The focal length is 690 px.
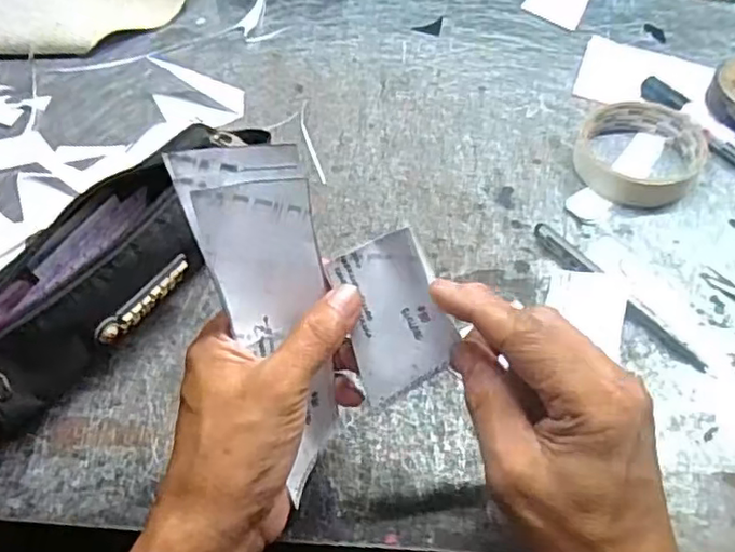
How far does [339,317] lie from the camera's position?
1.014 feet

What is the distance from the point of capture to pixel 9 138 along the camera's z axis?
512mm

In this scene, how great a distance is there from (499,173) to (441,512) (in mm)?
251

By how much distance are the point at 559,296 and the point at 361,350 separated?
169 mm

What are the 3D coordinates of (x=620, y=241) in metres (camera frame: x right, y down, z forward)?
(0.167, -0.023, 0.471)

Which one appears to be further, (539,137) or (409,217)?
(539,137)

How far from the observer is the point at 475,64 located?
22.71 inches

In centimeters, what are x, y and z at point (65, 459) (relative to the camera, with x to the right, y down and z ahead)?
(-16.8, 10.2, 37.5)

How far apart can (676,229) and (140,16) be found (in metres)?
0.47

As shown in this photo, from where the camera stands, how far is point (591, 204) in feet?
1.61

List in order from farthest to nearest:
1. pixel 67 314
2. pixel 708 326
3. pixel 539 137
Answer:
1. pixel 539 137
2. pixel 708 326
3. pixel 67 314

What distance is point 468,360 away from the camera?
307mm

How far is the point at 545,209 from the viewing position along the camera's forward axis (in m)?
0.49

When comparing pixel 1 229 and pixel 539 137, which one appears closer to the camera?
pixel 1 229

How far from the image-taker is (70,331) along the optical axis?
37.0 centimetres

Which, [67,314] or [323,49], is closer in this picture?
[67,314]

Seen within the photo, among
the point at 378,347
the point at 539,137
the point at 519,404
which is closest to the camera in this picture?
the point at 519,404

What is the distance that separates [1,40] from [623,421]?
0.56 m

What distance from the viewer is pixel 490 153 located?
518mm

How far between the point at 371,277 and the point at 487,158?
228 mm

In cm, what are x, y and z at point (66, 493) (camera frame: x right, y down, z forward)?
(-16.2, 11.7, 36.3)

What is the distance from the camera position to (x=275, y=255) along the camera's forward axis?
310 mm

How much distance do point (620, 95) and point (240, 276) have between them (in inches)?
15.01
